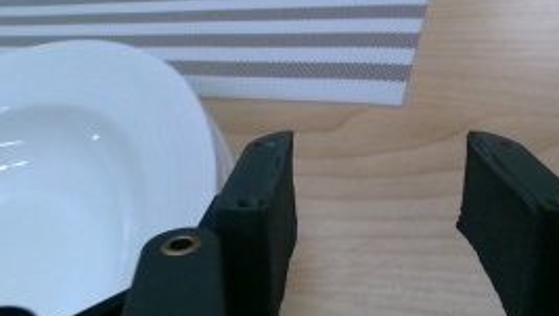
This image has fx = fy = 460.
| the point at <344, 193> camera range | 184 millimetres |
| camera-to-point at <377, 143> distance | 192 millimetres |
| the point at <164, 224> camera distance | 137 millimetres |
| the point at <124, 126> depth from viewpoint | 169 millimetres |
| distance camera to the point at <298, 132> | 211 millimetres |
| the point at <95, 208> depth (from camera) | 182 millimetres |
